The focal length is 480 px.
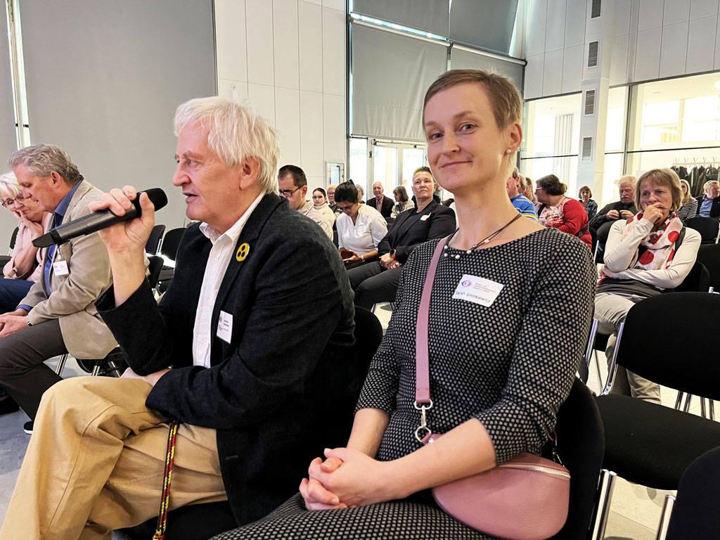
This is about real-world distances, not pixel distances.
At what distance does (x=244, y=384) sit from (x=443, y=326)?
51cm

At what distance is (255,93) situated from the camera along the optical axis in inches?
335

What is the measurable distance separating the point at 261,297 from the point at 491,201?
0.62 m

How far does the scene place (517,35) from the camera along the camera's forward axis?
1242cm

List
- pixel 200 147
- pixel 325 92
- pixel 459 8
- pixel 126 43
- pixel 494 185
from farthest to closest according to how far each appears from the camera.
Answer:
pixel 459 8, pixel 325 92, pixel 126 43, pixel 200 147, pixel 494 185

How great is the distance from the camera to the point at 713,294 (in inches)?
63.3

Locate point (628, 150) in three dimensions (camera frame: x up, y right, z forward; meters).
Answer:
(2.80, 6.31, 11.22)

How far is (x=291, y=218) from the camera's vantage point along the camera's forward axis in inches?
53.9

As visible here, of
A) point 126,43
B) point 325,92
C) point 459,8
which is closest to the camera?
point 126,43

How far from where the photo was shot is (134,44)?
7.21m

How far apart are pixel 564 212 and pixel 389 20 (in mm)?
6834

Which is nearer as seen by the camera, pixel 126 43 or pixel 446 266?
pixel 446 266

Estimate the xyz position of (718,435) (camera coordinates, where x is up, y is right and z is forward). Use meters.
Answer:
(-0.50, 1.07, 1.43)

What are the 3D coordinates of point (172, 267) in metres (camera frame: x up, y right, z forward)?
(0.02, -1.83, 4.68)

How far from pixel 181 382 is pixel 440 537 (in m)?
0.78

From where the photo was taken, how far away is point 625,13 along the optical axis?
35.7ft

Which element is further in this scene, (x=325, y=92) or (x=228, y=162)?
(x=325, y=92)

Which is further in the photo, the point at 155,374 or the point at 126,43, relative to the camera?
the point at 126,43

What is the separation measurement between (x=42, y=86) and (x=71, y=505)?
7261 millimetres

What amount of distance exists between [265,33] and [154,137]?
2816 mm

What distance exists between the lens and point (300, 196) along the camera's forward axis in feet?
14.4

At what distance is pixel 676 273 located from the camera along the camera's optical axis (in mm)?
2633

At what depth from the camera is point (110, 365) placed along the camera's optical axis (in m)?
2.60
